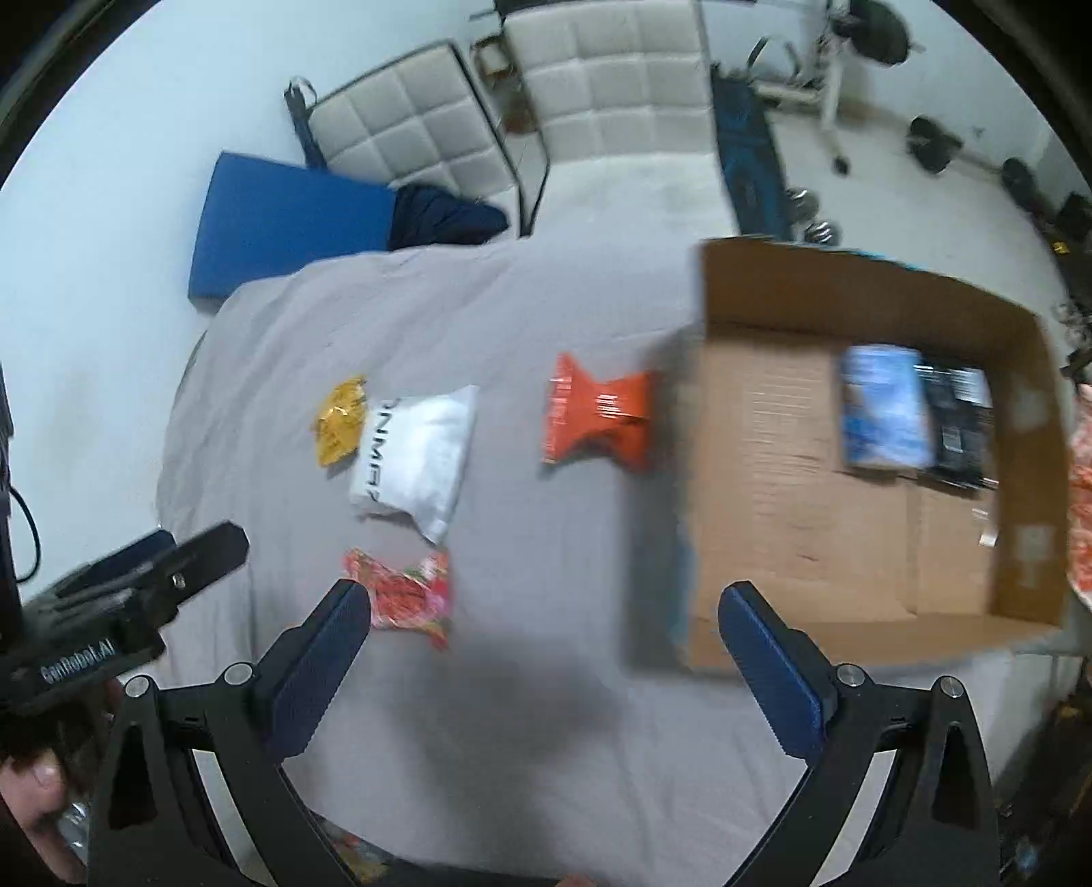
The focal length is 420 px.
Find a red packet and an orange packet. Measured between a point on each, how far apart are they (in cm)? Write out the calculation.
Red packet: at (410, 595), depth ≈ 34.5 cm
Orange packet: at (598, 420), depth ≈ 33.0 cm
Offset across the image ≈ 22.0 cm
Depth offset = 34.5 - 33.0 = 1.5 cm
Straight-line distance = √(offset across the image² + depth offset²) = √(22.0² + 1.5²) = 22.1 cm
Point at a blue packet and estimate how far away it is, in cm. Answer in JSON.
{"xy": [886, 415], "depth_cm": 24.8}
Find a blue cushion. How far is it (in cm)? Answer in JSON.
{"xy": [287, 219], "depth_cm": 59.2}
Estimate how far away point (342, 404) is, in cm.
39.3
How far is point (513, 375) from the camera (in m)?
0.37
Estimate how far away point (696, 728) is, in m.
0.27
